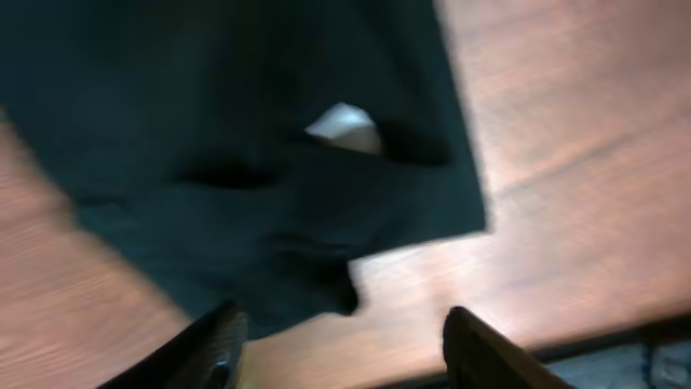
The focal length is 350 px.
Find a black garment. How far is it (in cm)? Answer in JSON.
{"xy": [166, 92], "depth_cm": 19.4}
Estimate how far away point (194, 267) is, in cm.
24.5
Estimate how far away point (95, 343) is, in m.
0.319
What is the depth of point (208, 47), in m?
0.182
